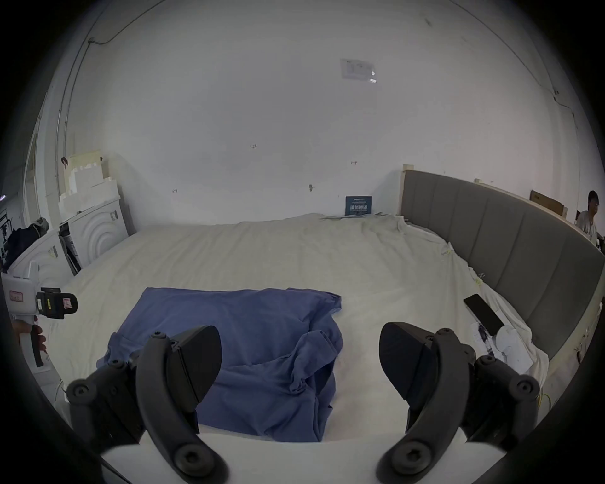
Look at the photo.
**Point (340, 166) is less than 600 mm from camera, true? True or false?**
false

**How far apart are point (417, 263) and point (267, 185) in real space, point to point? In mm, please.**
I get 924 mm.

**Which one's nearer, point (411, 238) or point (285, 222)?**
Point (411, 238) is the nearer one.

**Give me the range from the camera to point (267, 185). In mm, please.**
1075 mm or so.

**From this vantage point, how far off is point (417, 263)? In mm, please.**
The depth is 541 mm.

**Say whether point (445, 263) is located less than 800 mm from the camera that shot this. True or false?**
true

